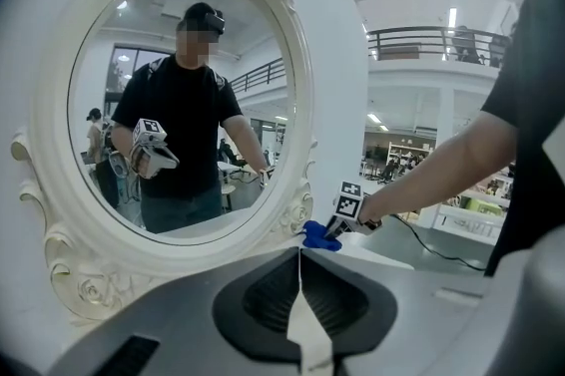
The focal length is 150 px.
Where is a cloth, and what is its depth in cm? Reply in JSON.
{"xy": [319, 235], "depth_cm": 46.2}
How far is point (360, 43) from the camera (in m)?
0.767
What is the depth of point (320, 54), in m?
0.430
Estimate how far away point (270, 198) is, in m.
0.389
